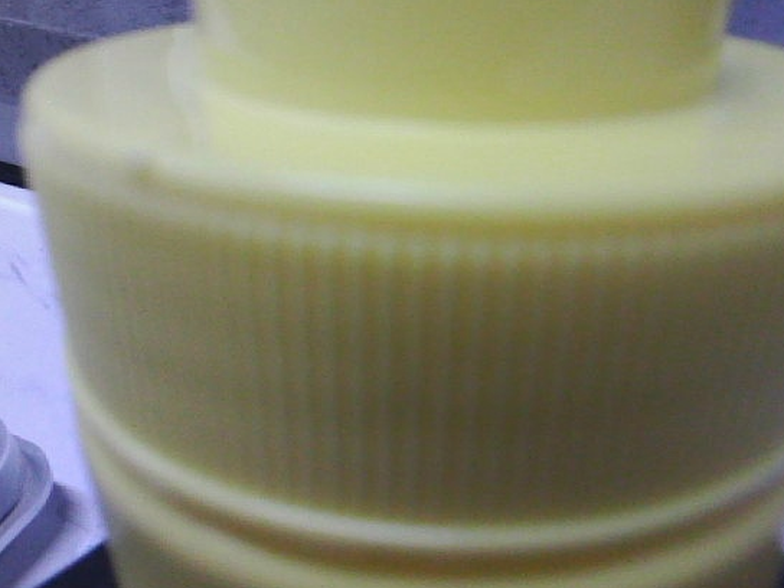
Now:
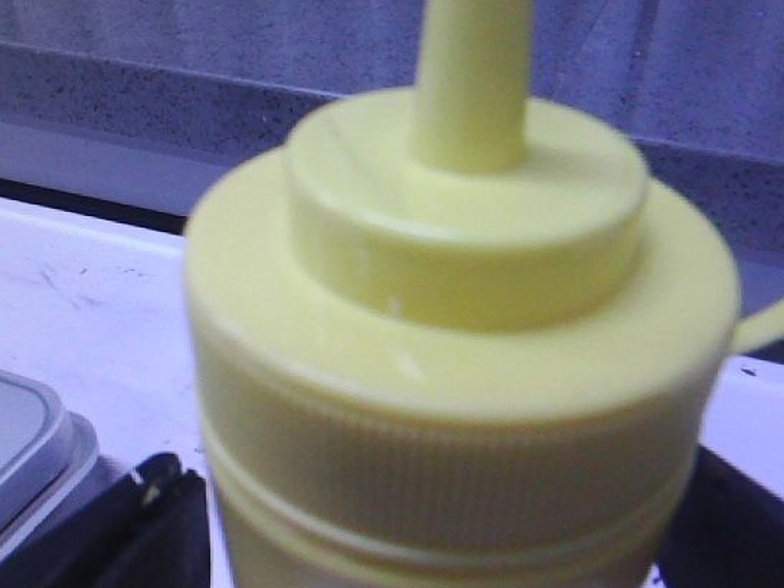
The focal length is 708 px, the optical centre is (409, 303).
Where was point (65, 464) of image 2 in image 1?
[13, 504]
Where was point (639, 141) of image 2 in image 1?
hidden
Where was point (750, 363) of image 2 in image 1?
hidden
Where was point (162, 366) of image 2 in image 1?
hidden
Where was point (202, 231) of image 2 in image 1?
moved
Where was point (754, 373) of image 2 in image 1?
hidden
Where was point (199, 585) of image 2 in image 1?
on the gripper
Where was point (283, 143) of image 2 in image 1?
hidden
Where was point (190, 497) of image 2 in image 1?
on the gripper
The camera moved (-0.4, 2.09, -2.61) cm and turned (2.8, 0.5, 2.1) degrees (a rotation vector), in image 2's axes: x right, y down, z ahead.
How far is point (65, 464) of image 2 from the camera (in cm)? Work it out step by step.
Same point in image 1: (13, 504)
Lens distortion: small
Without the rotation = (13, 504) rotated by (-2.8, -0.5, -2.1) degrees = (7, 558)
Parallax in y = 558 - 464 = 94 px
Pixels from centre = 558 - 303 = 255 px
Depth = (focal length * move down - pixels from centre * move ahead) / parallax = (708 * 2.09 - 255 * (-2.61)) / 94 = (1479.72 - (-665.55)) / 94 = 2145.27 / 94 = 22.8 cm
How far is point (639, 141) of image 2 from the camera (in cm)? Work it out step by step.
Same point in image 1: hidden, so can't triangulate
Depth by eye ~ 29.1 cm
